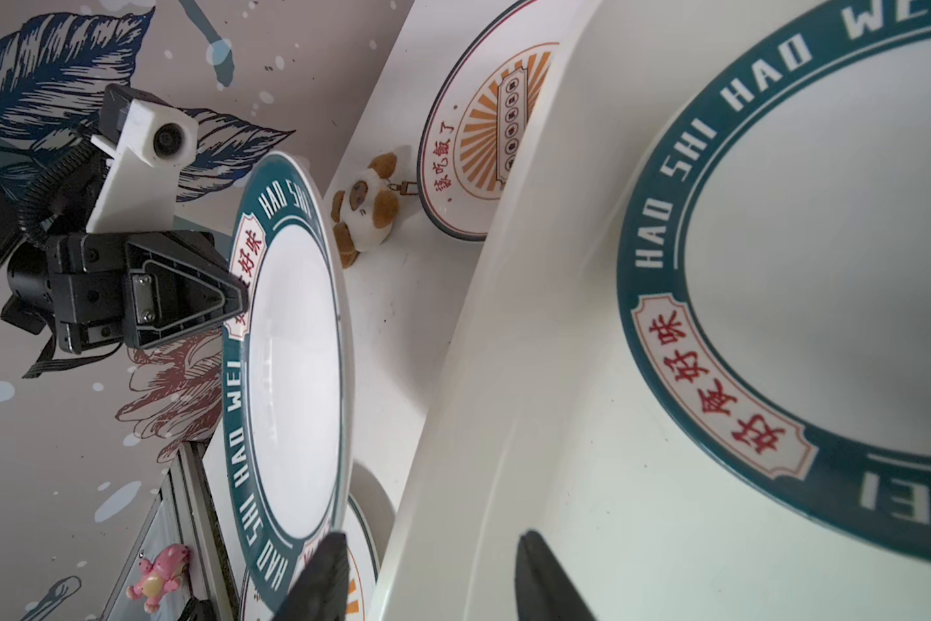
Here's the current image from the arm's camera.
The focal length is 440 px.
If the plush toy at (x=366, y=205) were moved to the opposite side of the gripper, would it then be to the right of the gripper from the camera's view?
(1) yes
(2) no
1
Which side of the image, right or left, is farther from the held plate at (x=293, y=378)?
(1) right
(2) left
1
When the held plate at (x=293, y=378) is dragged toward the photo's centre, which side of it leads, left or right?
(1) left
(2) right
2
